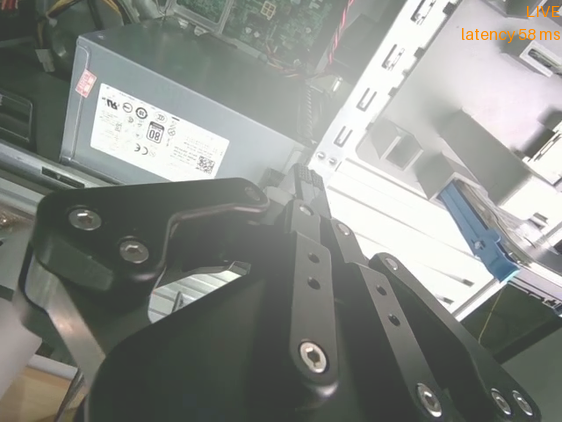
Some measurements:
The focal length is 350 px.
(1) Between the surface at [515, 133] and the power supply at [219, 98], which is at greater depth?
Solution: the surface at [515, 133]
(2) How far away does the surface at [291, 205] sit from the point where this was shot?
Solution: about 0.121m
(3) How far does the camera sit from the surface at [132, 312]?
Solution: about 0.072m
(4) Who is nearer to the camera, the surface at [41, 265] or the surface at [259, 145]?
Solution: the surface at [41, 265]
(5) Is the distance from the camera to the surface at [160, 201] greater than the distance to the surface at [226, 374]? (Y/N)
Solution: Y
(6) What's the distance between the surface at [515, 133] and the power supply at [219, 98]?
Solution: about 0.306m
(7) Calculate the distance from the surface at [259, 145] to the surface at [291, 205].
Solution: about 0.093m
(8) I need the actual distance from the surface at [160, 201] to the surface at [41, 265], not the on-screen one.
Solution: about 0.030m
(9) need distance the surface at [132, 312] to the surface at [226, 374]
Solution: about 0.025m
